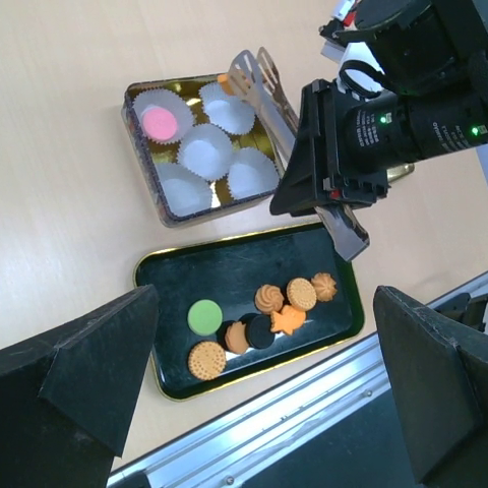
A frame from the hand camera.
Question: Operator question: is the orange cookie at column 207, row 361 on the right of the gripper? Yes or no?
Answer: No.

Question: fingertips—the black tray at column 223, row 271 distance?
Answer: 15.4 inches.

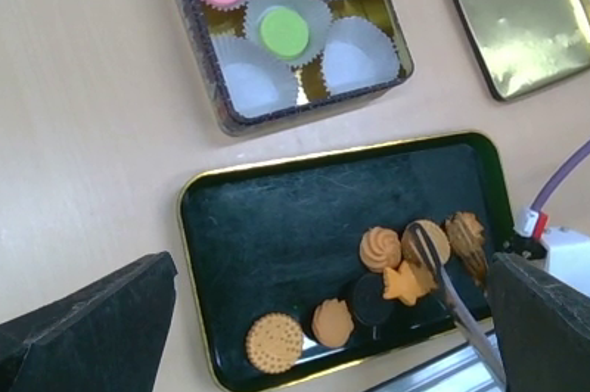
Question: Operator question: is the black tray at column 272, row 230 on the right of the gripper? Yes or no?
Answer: No.

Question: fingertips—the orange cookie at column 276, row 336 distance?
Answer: 13.5 inches.

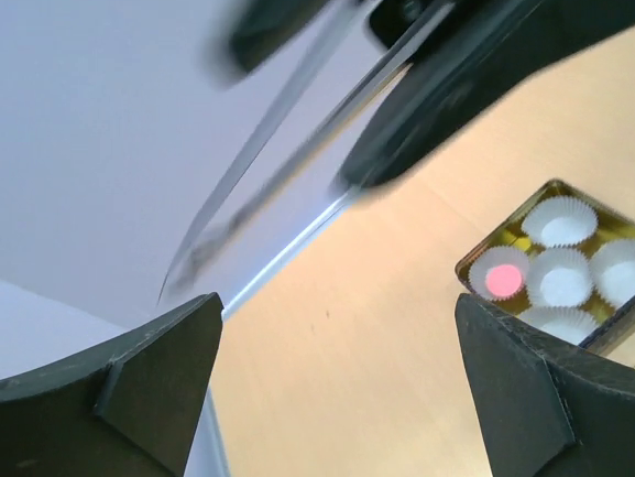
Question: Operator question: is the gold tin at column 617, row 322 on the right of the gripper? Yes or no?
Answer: Yes.

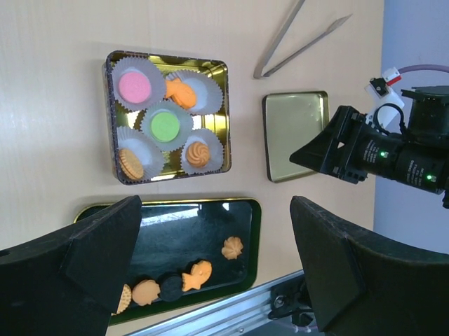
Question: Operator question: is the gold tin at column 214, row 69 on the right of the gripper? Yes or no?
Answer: No.

